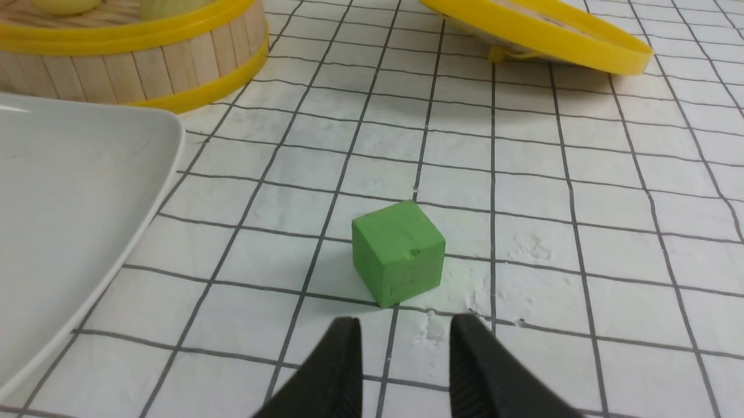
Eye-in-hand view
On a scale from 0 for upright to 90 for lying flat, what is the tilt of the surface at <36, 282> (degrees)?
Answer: 90 degrees.
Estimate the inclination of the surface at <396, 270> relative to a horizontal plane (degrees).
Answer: 90 degrees.
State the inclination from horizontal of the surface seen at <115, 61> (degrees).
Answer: 85 degrees.
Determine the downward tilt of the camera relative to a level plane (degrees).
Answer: 43 degrees.
